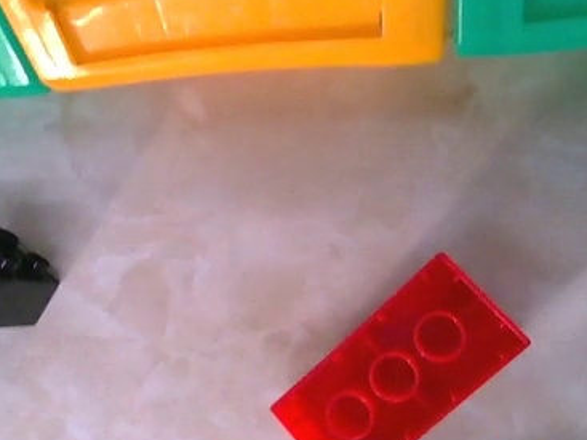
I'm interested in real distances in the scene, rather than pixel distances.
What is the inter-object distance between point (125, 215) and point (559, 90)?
0.467ft

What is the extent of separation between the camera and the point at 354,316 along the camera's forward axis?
194 mm

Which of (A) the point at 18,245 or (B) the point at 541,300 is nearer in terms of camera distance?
(B) the point at 541,300

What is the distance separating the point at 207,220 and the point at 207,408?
6.2 centimetres

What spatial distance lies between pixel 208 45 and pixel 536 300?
11.7 centimetres

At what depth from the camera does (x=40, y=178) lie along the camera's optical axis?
22.7cm

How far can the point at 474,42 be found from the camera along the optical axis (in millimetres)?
162

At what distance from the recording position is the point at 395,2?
157mm

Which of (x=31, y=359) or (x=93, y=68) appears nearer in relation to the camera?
(x=93, y=68)

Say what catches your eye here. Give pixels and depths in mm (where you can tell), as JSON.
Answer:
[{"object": "table", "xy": [213, 216], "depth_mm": 209}, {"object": "clear red brick", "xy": [400, 372]}]

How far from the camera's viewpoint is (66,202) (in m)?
0.223

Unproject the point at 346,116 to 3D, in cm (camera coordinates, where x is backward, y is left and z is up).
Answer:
(-20.2, -1.6, 3.3)

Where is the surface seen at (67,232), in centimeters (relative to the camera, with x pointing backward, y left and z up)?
(-22.1, 8.1, -0.5)

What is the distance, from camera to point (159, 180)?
0.215 metres

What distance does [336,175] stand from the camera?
0.201 metres

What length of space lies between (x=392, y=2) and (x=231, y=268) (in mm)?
95

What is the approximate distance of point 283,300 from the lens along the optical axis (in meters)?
0.200
